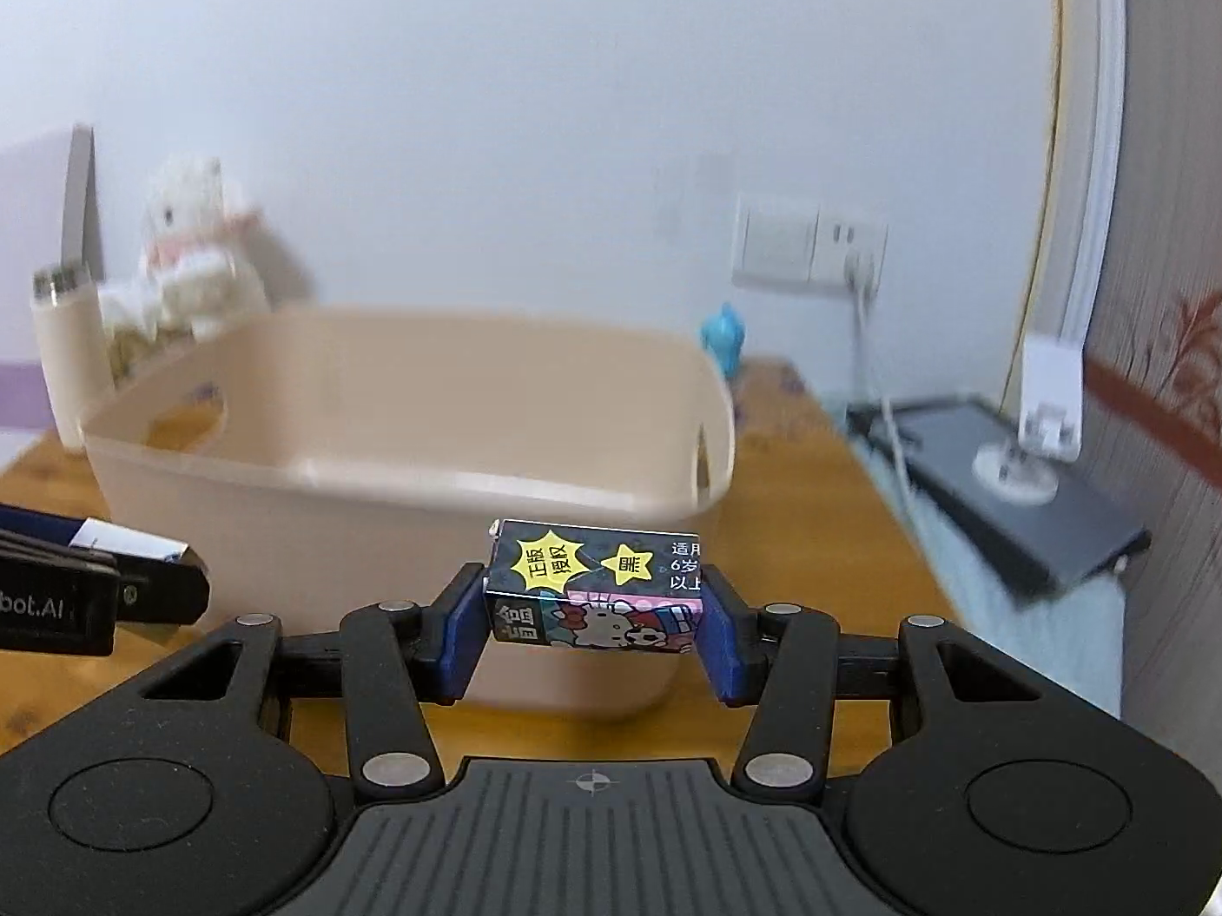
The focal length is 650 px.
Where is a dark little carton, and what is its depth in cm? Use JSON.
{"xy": [597, 586], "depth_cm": 13.0}
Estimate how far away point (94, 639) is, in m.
0.099
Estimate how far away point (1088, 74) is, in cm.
51.9
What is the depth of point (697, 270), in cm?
67.5
